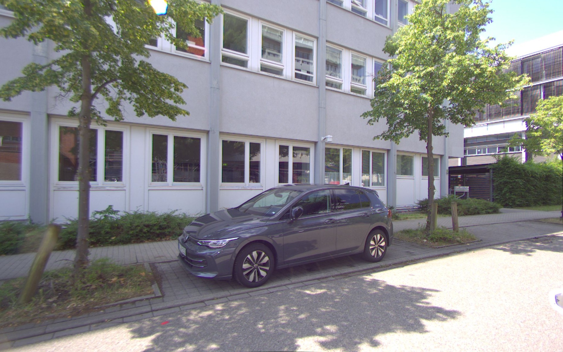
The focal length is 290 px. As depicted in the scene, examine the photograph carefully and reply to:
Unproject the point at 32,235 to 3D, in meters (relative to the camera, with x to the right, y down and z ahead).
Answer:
(-5.22, 1.14, 5.99)

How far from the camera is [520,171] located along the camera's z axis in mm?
18110

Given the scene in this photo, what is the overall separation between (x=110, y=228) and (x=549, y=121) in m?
15.9

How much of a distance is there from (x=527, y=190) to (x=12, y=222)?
2585cm

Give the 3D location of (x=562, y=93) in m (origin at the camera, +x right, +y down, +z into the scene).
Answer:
(11.30, -3.30, 11.71)

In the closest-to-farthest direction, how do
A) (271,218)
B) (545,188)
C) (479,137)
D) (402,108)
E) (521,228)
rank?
(271,218) < (402,108) < (521,228) < (545,188) < (479,137)

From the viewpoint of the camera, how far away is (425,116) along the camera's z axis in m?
8.05

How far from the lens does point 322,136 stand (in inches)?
474

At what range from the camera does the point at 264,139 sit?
36.6 ft

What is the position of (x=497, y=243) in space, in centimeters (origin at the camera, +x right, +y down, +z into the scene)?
(548, 160, 741)

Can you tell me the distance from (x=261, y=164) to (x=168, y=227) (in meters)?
4.58

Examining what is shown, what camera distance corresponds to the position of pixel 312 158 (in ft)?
40.5

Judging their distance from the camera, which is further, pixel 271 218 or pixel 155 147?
pixel 155 147

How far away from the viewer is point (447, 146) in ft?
56.9

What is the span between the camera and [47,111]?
298 inches

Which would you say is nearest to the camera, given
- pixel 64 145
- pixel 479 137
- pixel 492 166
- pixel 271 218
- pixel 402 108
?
pixel 271 218

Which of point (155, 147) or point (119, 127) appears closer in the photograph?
point (119, 127)

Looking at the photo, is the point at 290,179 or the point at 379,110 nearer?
the point at 379,110

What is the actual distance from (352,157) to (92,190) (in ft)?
33.5

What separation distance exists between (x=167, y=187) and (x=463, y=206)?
12920mm

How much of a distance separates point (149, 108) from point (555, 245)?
9.71m

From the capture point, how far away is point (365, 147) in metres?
14.0

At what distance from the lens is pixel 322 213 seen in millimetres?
5027
